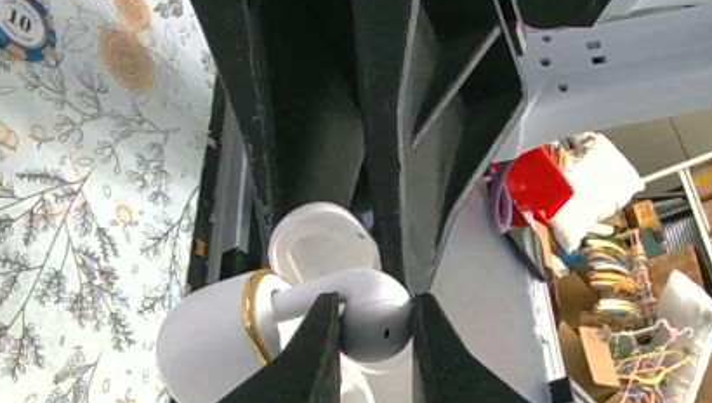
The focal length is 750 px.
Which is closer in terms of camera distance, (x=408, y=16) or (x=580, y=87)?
(x=408, y=16)

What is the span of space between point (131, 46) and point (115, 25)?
14 millimetres

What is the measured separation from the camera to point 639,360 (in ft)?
10.498

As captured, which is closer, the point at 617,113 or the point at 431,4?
the point at 431,4

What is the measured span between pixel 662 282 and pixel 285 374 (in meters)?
4.073

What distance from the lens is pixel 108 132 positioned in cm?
38.2

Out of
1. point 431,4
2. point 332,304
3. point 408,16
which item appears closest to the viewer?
point 332,304

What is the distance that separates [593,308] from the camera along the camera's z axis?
3423mm

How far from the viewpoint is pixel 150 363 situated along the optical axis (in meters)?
0.345

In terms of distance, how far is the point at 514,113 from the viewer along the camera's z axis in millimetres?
205

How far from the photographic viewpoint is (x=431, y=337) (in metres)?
0.115

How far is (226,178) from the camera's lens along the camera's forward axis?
1.484 feet

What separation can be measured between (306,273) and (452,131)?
0.203ft

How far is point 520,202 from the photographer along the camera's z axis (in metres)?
0.969

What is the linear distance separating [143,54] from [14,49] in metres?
0.090

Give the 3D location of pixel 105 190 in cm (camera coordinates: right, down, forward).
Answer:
(-12.0, -0.5, 36.4)

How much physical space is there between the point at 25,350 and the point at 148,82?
0.180m

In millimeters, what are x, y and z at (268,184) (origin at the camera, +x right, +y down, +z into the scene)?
(-20, -4, 174)

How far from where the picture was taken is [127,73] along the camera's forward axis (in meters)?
0.412

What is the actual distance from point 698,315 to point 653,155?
4.523ft

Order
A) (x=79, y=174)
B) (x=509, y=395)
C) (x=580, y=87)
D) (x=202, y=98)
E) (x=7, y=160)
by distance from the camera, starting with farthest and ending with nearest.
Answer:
1. (x=202, y=98)
2. (x=580, y=87)
3. (x=79, y=174)
4. (x=7, y=160)
5. (x=509, y=395)

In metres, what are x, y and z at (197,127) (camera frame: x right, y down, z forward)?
(-0.093, -0.043, 0.446)
